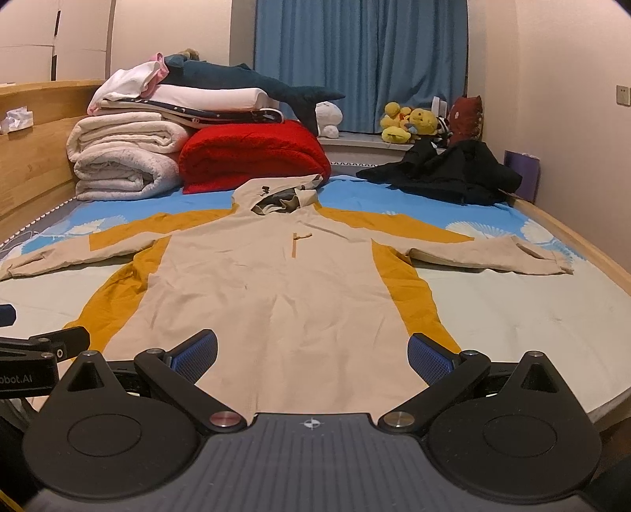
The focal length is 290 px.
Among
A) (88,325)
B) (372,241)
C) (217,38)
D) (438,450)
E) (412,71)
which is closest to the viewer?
(438,450)

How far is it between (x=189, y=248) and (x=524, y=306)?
2.300ft

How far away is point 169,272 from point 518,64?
80.77 inches

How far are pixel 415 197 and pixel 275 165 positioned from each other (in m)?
0.540

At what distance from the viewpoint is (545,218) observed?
2.696 feet

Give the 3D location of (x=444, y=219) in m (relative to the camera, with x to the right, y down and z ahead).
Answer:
(0.416, -0.144, 0.865)

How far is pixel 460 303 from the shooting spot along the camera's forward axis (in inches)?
18.86

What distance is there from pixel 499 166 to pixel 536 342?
892 mm

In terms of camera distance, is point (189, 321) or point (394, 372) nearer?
point (394, 372)

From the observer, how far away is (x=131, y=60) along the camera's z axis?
1.183m

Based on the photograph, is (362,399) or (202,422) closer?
(202,422)

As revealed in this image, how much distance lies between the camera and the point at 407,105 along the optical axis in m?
1.991

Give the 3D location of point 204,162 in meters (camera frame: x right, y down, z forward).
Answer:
(-0.409, -0.382, 1.009)

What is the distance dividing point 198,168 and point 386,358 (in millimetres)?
980

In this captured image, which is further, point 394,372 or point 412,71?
point 412,71

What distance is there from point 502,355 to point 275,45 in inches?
90.53

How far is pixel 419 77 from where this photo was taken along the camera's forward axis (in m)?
1.843

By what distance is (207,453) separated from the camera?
0.147ft

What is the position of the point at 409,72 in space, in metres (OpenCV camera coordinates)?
(0.749, -1.490, 1.847)

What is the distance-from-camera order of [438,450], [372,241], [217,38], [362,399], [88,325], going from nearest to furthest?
[438,450]
[362,399]
[88,325]
[372,241]
[217,38]

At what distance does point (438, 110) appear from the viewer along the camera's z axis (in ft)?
5.639

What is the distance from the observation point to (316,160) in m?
1.041

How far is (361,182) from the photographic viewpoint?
1.207 meters
